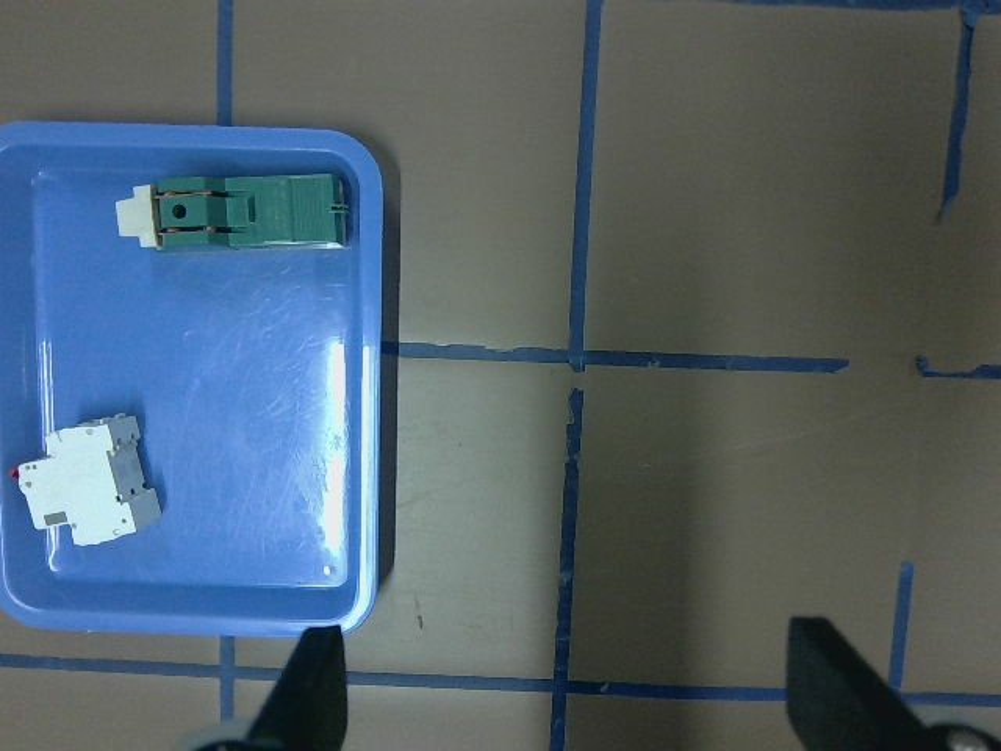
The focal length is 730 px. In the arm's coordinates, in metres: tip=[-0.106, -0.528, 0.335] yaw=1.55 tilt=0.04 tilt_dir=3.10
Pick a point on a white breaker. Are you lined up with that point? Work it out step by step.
White breaker: pixel (88, 485)
Going straight down, the gripper lands at: (526, 426)
Error right in the image ≈ -0.286 m
Error up in the image ≈ -0.029 m
Image right, in the arm's axes = (cos(yaw), sin(yaw)) = (cos(1.55), sin(1.55)) = (0.021, 1.000)
Image up, in the arm's axes = (-sin(yaw), cos(yaw)) = (-1.000, 0.021)
Move = error right × image right + error up × image up = -0.286 × (0.021, 1.000) + (-0.029) × (-1.000, 0.021) = (0.023, -0.287) m
New position = tip + move = (-0.106, -0.528) + (0.023, -0.287) = (-0.083, -0.815) m
Distance to move = √(0.023² + (-0.287)²) = 0.288 m
Lined up (within 0.02 m)? 0.288 ≥ 0.02, so no
